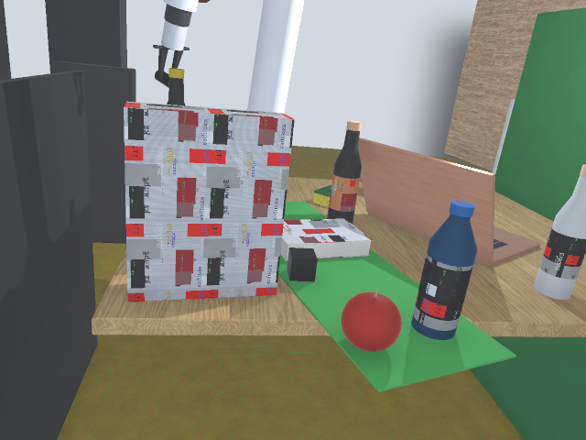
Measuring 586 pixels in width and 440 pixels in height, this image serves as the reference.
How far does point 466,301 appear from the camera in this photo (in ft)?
2.442

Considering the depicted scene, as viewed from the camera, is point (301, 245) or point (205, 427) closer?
point (301, 245)

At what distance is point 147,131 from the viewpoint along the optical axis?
1.837ft

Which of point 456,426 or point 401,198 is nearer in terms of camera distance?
point 401,198

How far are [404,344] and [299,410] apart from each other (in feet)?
2.749

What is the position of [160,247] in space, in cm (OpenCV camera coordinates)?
(-18.1, 3.7, 61.7)

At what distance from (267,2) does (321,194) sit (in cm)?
46.5

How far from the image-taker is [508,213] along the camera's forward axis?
127.3cm

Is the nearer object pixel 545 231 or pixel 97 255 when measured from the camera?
pixel 545 231

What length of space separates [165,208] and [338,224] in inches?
16.55

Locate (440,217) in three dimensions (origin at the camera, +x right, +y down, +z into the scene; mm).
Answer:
(304, -5, 925)

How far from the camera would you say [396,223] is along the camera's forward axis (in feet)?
3.455

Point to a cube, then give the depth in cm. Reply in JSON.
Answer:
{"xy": [301, 264], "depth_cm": 73.1}

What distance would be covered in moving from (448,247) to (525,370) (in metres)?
0.973

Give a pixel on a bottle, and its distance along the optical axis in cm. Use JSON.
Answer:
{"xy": [446, 275], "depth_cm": 59.0}

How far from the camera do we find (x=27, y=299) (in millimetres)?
922

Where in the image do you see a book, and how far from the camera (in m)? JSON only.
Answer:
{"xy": [325, 238], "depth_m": 0.842}

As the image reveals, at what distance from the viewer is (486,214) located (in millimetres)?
825

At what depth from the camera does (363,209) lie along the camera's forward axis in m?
1.161

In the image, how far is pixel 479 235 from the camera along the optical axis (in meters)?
0.867

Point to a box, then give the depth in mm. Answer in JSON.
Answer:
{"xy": [204, 201], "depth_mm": 611}
